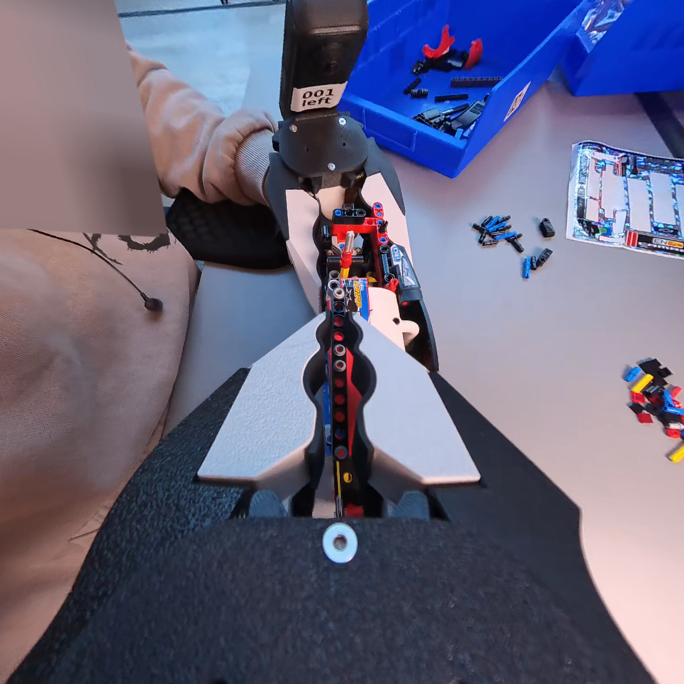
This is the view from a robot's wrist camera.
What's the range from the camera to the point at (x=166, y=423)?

The point at (x=166, y=423) sits 27 centimetres from the camera.

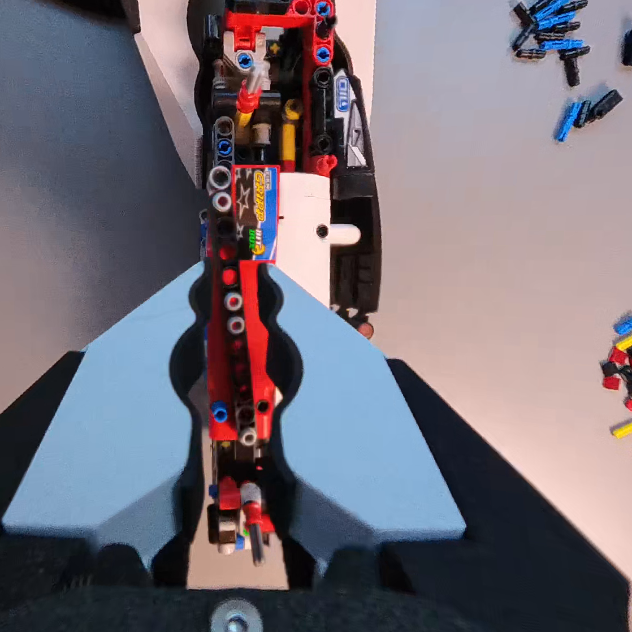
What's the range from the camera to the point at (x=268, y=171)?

The point at (x=268, y=171) sits 15 centimetres from the camera.

